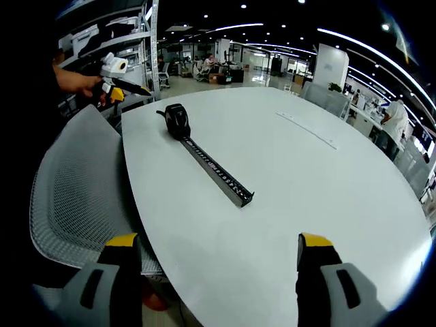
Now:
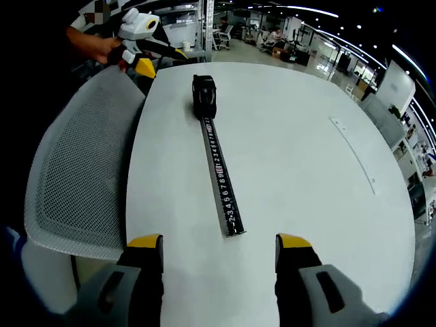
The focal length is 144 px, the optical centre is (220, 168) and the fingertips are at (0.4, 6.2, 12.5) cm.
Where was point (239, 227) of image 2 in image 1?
[247, 193]
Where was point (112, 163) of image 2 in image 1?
[110, 186]
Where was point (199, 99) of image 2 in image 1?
[176, 122]
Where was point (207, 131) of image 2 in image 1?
[189, 145]
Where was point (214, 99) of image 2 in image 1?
[187, 120]
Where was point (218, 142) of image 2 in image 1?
[202, 150]
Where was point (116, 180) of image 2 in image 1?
[118, 200]
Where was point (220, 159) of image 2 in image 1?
[209, 159]
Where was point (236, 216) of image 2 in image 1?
[241, 188]
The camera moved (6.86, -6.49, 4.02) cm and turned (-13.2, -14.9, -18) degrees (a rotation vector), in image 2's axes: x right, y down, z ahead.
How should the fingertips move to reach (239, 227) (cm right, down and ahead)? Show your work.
Same point in image 1: (247, 193)
Lens distortion: small
Corrected for the turn = (247, 193) rotated by (13.2, 14.9, 18) degrees = (283, 174)
Parallax in y = 174 − 227 = -53 px
Pixels from centre = 174 − 168 = 6 px
Depth = (focal length × move down − pixels from centre × move ahead) / parallax = (144 × (-6.49) − 6 × 4.02) / (-53) = (-934.56 − 24.12) / (-53) = -958.68 / (-53) = 18.1 cm
Right of the camera ≈ 2.6 cm
Down from the camera ≈ 7.9 cm
Offset = (right, down, depth) − fingertips = (2.6, 7.9, 18.1) − (0.4, 6.2, 12.5) = (2.2, 1.7, 5.6) cm
Would the fingertips close on that exact spot? no
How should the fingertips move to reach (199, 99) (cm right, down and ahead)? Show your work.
Same point in image 1: (176, 122)
Lens distortion: small
Corrected for the turn = (176, 122) rotated by (13.2, 14.9, 18) degrees = (234, 78)
Parallax in x = 234 − 199 = 35 px
Pixels from centre = 234 − 220 = 14 px
Depth = (focal length × move right − pixels from centre × move ahead) / parallax = (144 × 6.86 − 14 × 4.02) / 35 = (987.84 − 56.28) / 35 = 931.56 / 35 = 26.6 cm
Right of the camera ≈ -4.3 cm
Down from the camera ≈ -13.9 cm
Offset = (right, down, depth) − fingertips = (-4.3, -13.9, 26.6) − (0.4, 6.2, 12.5) = (-4.7, -20.1, 14.1) cm
Would the fingertips close on that exact spot? no
